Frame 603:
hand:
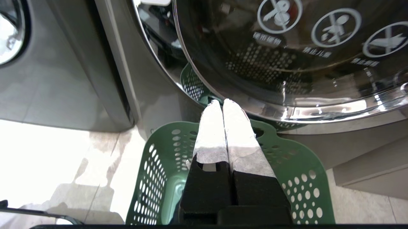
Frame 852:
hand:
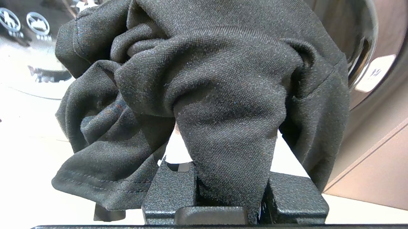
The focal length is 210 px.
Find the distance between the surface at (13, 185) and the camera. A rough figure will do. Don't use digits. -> seven hundred seventy-four millimetres
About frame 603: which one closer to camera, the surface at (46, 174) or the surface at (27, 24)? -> the surface at (27, 24)
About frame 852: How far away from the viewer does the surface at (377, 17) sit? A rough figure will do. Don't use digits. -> four hundred four millimetres
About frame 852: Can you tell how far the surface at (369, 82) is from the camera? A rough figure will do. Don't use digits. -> five hundred one millimetres
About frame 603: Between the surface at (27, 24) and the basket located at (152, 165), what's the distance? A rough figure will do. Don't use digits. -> three hundred fifty-five millimetres
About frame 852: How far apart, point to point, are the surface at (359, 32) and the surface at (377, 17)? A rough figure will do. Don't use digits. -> thirty-six millimetres
